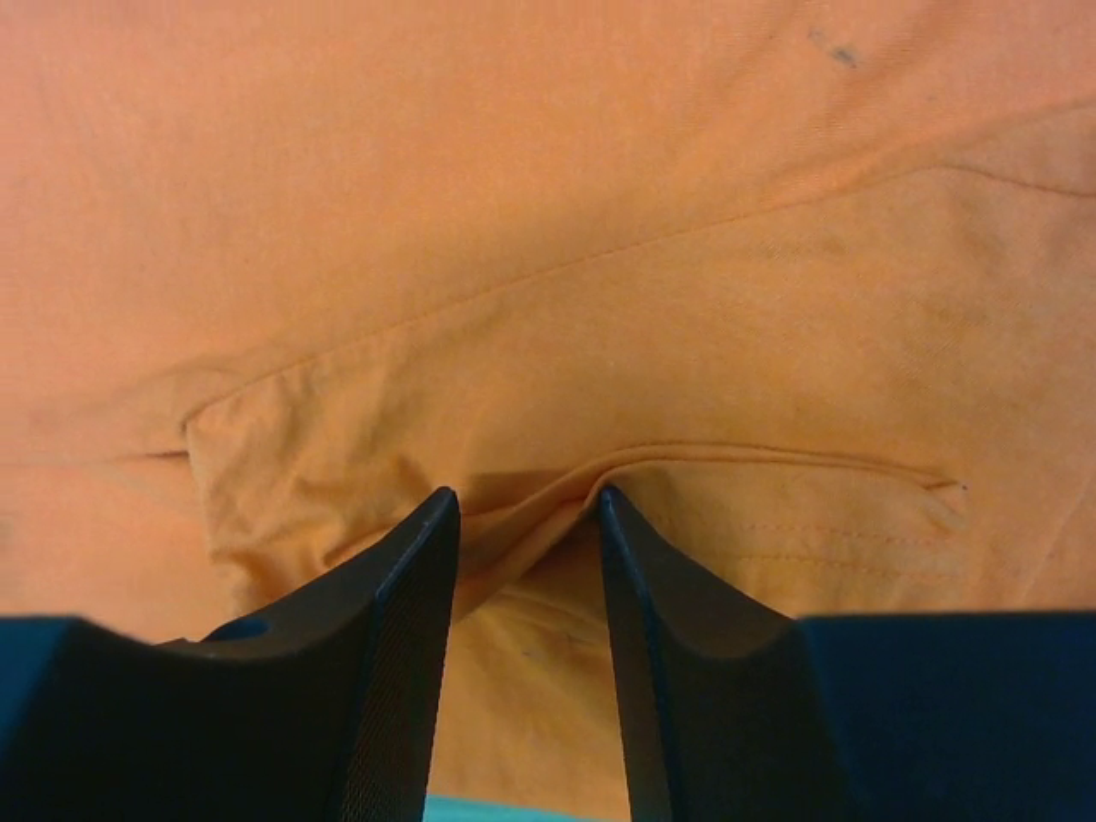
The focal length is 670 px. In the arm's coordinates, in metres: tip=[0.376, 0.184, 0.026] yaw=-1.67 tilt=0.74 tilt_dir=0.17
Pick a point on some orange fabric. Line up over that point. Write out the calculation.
Orange fabric: at (747, 264)
Where the gripper would land: (528, 500)
Offset right in the picture ≈ 0.046 m
Offset up in the picture ≈ 0.052 m
Picture right, in the arm's axes = (cos(yaw), sin(yaw)) = (cos(-1.67), sin(-1.67)) = (-0.099, -0.995)
Picture up, in the arm's axes = (-sin(yaw), cos(yaw)) = (0.995, -0.099)
Move = offset right × picture right + offset up × picture up = 0.046 × (-0.099, -0.995) + 0.052 × (0.995, -0.099) = (0.047, -0.051) m
New position = tip + move = (0.376, 0.184) + (0.047, -0.051) = (0.423, 0.133) m
Distance to move = √(0.047² + (-0.051)²) = 0.069 m
Already lined up (within 0.02 m)? 0.069 ≥ 0.02, so no
